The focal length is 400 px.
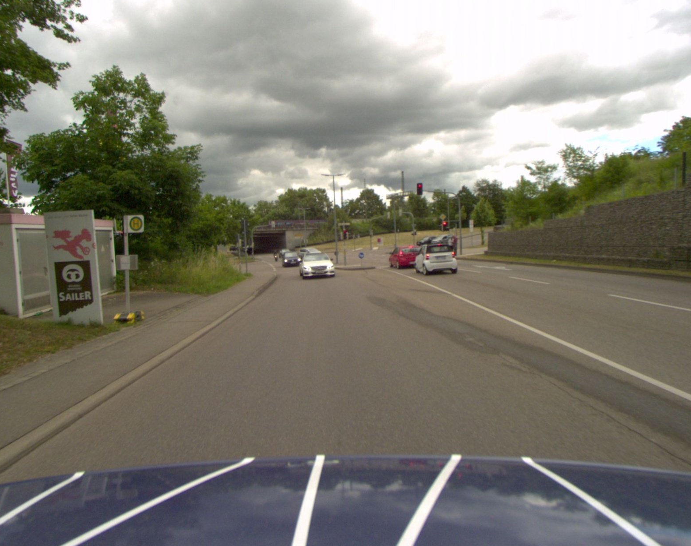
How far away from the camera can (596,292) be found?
12335 mm

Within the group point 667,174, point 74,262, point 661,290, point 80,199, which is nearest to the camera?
point 74,262

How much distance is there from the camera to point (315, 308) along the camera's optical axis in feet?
38.3

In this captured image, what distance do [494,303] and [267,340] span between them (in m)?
6.66

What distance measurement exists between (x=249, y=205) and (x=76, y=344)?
6288cm

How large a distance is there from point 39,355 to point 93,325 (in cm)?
170

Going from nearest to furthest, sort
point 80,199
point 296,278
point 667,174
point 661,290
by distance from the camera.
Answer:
point 661,290 < point 80,199 < point 667,174 < point 296,278

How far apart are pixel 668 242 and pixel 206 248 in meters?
21.9

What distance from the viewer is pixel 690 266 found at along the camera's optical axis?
1383cm

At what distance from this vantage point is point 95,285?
7.97 m

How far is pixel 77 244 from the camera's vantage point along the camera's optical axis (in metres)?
7.85

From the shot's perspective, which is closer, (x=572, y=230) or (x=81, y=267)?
(x=81, y=267)

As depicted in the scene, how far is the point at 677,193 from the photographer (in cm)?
1554

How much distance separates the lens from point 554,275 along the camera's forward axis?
17599 mm

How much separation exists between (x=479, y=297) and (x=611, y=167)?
19.0m

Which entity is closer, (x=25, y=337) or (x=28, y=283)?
(x=25, y=337)

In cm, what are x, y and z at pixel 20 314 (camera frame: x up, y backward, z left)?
(-106, -969, 824)

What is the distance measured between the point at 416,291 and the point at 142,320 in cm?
927

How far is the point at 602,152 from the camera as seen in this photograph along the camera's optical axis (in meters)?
28.1

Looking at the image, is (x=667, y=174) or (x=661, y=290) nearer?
(x=661, y=290)

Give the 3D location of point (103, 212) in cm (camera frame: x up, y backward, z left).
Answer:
(215, -1381, 875)

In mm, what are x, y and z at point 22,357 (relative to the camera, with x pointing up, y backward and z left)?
(-1339, -6161, 5181)

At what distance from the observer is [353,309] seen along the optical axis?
38.0ft
